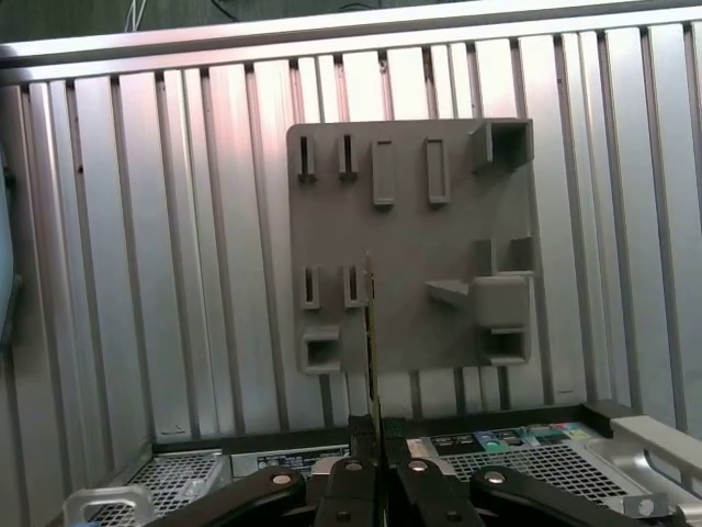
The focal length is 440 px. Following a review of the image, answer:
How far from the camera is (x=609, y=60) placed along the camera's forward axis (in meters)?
0.388

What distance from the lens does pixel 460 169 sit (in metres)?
0.379

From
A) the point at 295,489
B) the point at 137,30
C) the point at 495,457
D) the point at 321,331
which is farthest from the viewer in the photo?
the point at 137,30

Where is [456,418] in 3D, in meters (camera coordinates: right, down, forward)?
(0.092, 0.127, 0.371)

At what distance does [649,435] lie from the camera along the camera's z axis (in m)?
0.298

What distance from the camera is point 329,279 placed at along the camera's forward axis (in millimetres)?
378

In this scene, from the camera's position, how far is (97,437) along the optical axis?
1.242ft

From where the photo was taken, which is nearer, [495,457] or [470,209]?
[495,457]

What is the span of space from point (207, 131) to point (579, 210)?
340 mm

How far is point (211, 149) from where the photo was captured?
0.387 meters

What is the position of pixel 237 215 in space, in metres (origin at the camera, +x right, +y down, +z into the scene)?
(-0.099, -0.048, 0.384)

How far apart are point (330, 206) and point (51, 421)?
1.016ft

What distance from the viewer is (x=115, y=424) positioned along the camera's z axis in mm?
380

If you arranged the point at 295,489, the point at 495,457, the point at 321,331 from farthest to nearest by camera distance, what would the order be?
the point at 321,331
the point at 495,457
the point at 295,489

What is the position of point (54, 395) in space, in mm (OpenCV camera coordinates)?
(-260, 111, 379)

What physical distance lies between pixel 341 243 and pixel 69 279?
24.3 cm

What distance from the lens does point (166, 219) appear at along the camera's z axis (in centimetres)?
38.2

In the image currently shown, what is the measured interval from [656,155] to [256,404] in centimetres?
42.4

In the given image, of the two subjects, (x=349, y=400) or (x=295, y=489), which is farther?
(x=349, y=400)

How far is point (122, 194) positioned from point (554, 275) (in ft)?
1.285

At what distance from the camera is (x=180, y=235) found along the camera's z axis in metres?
0.382

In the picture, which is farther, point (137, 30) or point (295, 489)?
point (137, 30)

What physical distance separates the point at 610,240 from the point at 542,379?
0.455ft
